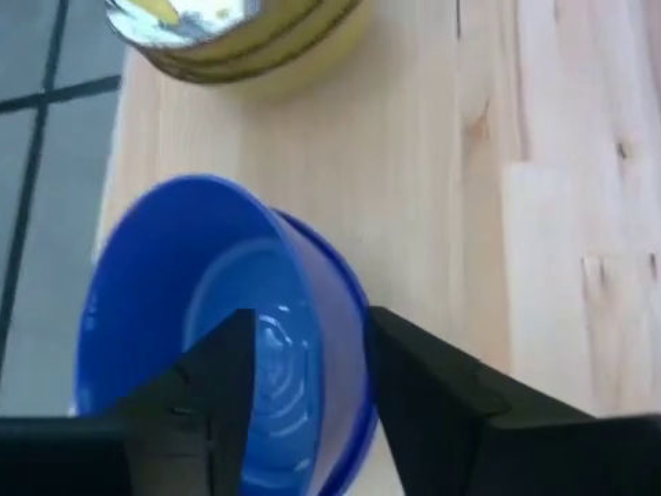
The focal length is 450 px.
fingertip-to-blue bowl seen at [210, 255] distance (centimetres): 8.6
